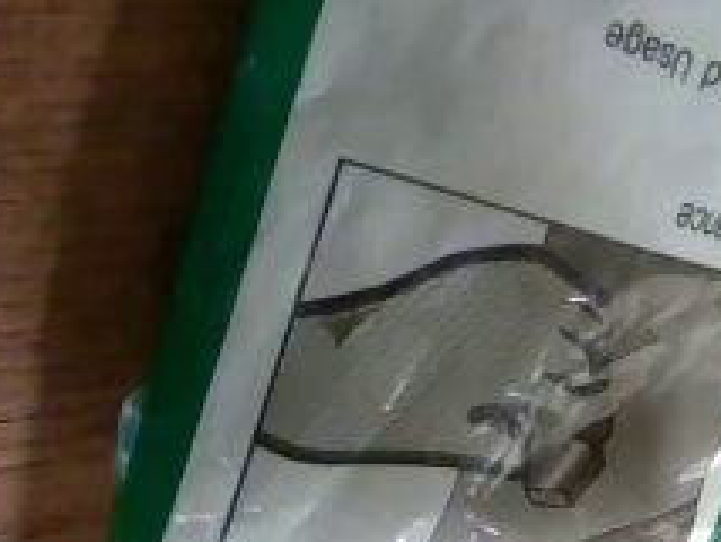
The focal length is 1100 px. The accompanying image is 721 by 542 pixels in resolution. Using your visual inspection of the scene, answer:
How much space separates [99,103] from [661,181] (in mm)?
48

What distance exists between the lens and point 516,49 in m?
0.088

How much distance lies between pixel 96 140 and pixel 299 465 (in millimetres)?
32

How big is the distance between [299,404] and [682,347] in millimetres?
38

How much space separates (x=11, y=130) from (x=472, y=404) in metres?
0.045

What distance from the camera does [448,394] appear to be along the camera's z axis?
0.093 meters

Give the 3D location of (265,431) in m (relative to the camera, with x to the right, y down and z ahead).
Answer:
(-0.008, 0.013, 0.089)

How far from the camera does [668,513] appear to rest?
11.0cm

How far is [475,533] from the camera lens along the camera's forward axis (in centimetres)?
9.8

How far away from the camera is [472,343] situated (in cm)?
9.2

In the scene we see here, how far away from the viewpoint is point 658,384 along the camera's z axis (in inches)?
4.10

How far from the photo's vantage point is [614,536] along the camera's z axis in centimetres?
10.7

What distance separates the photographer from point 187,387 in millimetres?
88

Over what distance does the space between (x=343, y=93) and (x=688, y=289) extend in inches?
1.50

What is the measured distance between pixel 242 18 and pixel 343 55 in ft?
0.049

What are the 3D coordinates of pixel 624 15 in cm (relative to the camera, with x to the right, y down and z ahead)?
(2.1, -2.0, 9.0)

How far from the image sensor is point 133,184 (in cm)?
9.6

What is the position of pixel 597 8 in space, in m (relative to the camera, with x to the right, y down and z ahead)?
(0.018, -0.020, 0.089)
